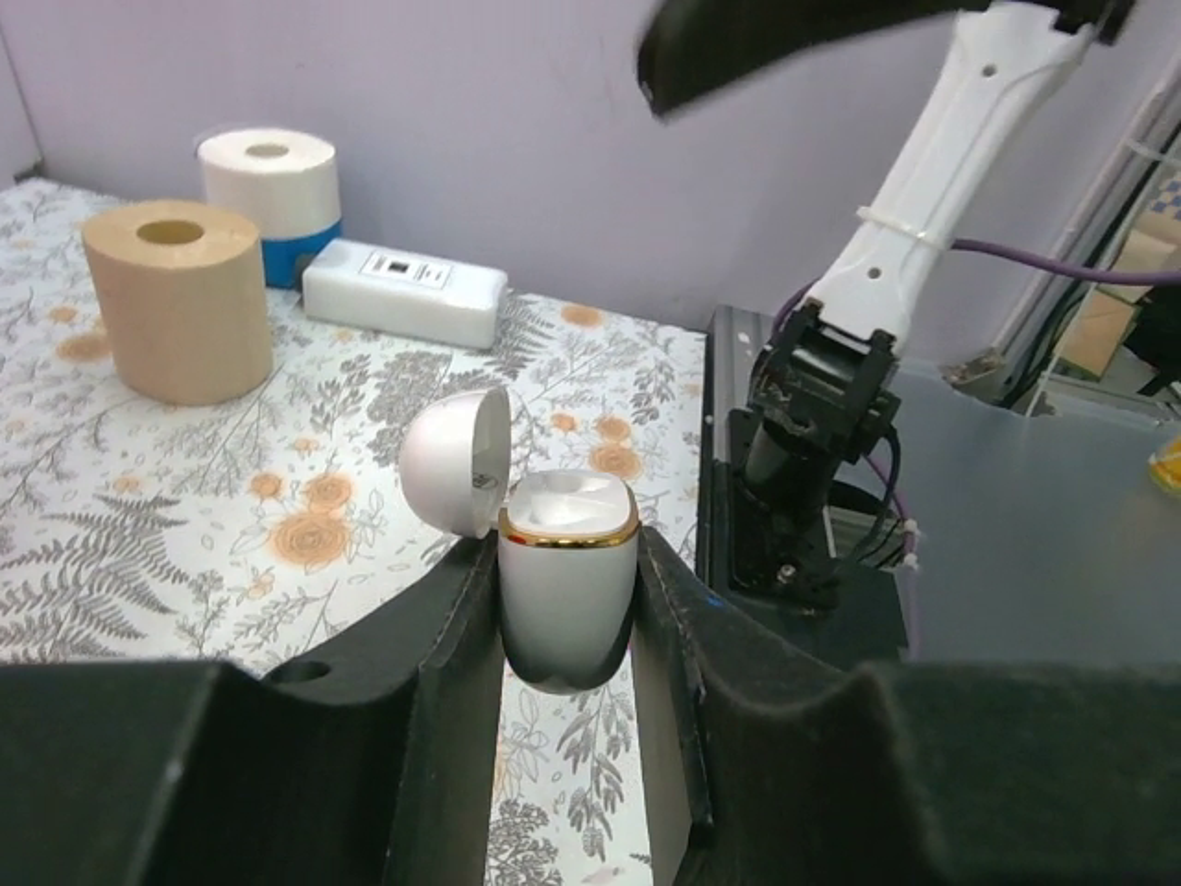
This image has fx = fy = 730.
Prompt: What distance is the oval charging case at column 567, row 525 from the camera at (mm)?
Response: roughly 112 millimeters

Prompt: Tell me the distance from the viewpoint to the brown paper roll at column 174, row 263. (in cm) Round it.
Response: roughly 45 centimeters

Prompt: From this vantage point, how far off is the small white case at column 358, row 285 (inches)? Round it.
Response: roughly 24 inches

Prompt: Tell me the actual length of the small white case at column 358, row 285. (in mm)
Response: roughly 164 millimeters

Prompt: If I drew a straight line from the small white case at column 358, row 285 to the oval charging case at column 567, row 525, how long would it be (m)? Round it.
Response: roughly 0.54 meters

